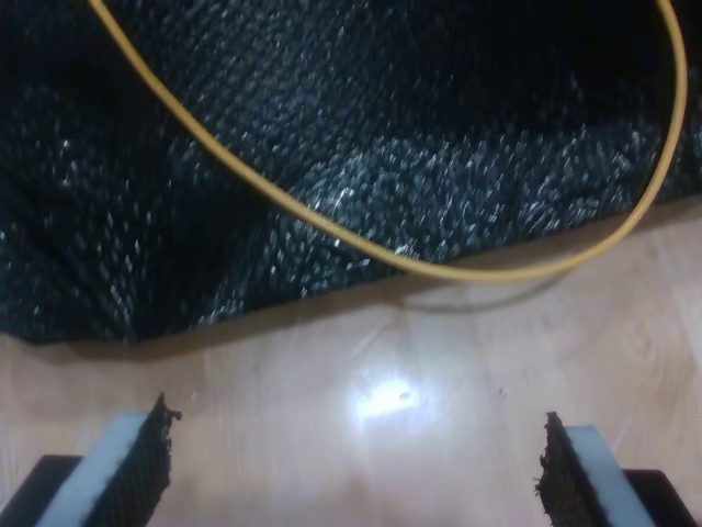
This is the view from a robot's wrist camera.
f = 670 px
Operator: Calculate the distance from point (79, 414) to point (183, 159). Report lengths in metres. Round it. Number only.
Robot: 0.14
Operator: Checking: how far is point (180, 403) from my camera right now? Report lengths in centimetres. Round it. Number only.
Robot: 34
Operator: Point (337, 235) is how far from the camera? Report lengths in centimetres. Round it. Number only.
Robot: 33
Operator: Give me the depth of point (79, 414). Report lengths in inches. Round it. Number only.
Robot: 13
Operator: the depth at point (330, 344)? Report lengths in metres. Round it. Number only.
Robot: 0.35
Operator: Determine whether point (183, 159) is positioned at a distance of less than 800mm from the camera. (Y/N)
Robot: Y
